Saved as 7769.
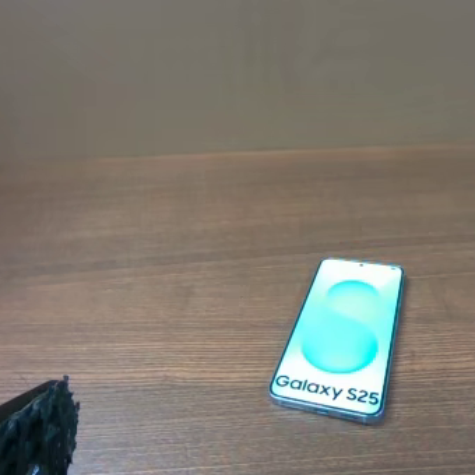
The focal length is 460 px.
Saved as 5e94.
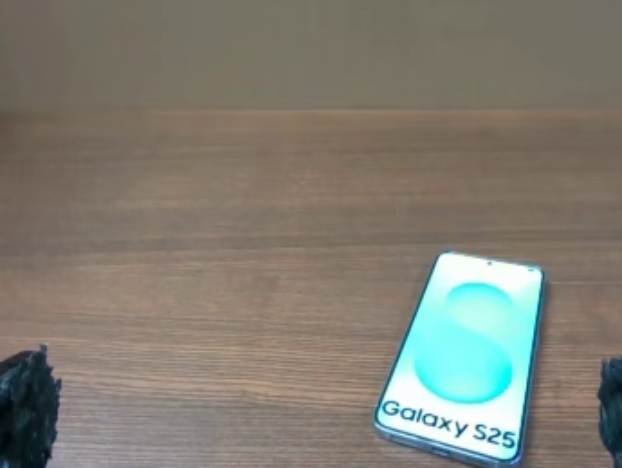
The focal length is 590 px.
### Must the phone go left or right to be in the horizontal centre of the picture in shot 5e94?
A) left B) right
A

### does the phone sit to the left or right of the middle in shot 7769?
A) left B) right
B

